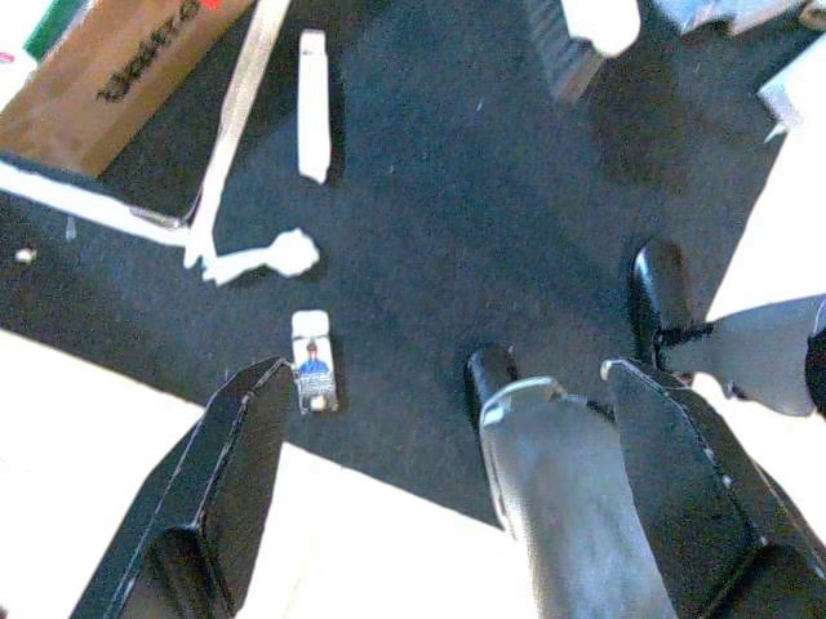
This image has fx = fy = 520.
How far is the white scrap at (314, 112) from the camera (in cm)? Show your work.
True size ≈ 17.6 cm
Edges: (314, 30), (314, 179)
Apparent size = 179 - 30 = 149 px
Depth = focal length · true size / apparent size = 520 · 17.6 / 149 = 61.4 cm
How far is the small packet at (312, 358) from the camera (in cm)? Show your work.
True size ≈ 12.7 cm
Edges: (307, 311), (318, 411)
Apparent size = √((318 - 307)² + (411 - 311)²) = 101 px
Depth = focal length · true size / apparent size = 520 · 12.7 / 101 = 65.4 cm
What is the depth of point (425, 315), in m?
0.66
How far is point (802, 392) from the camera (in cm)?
38.9
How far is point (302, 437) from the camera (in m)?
0.68
